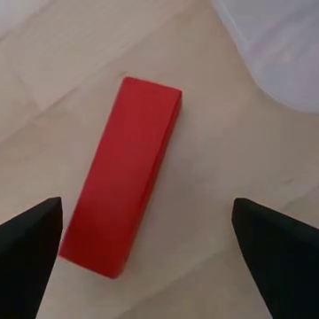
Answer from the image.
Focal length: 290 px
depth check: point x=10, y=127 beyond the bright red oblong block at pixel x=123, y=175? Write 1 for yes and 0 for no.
1
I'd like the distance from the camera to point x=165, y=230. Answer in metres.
Around 0.123 m.
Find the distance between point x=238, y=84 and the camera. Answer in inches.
Around 5.1 in.
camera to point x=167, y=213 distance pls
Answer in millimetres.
Around 124 mm.
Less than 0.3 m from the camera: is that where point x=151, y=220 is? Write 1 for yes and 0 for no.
1
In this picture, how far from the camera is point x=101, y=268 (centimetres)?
Around 10.7 cm.
